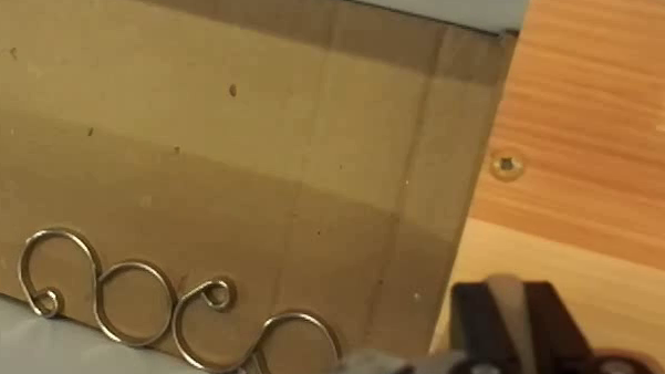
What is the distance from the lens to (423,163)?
296 millimetres

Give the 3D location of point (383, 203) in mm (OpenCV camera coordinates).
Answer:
(19, 6, 304)

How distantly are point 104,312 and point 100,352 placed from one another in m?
0.024

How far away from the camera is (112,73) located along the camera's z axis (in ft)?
1.091

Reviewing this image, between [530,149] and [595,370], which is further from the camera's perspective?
[530,149]

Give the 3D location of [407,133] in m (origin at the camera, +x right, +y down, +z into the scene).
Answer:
(0.028, -0.019, 0.298)

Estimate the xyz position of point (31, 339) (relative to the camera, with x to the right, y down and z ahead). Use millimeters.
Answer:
(-115, 59, 316)

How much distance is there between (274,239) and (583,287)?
0.500ft

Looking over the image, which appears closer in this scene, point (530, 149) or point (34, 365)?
point (530, 149)

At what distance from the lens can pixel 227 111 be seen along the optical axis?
1.049 feet

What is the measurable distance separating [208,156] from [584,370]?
0.739ft

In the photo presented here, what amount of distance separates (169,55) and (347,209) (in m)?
0.092

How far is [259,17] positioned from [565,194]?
160mm

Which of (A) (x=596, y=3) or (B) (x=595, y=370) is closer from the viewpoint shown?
(B) (x=595, y=370)

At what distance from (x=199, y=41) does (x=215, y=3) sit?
0.050 ft

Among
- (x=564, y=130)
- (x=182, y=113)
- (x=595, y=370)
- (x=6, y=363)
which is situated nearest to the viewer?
(x=595, y=370)

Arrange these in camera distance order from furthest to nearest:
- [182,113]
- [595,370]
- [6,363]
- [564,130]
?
1. [182,113]
2. [6,363]
3. [564,130]
4. [595,370]

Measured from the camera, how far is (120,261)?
337mm

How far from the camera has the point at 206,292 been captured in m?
0.327

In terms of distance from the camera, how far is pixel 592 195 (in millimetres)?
190

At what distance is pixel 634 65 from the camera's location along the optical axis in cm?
19.0

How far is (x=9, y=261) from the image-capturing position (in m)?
0.350

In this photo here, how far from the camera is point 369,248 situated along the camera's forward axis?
0.307 meters
